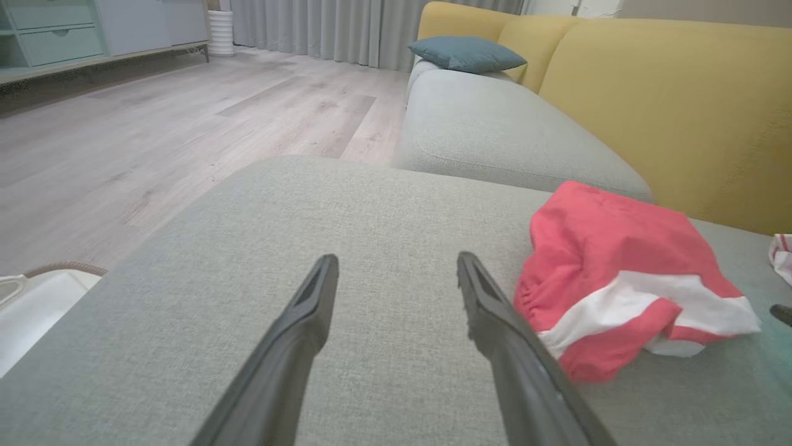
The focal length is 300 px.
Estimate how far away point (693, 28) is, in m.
0.692
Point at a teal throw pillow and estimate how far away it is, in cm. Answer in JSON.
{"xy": [466, 55], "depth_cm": 148.4}
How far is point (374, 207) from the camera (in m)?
0.342
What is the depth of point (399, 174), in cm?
43.7
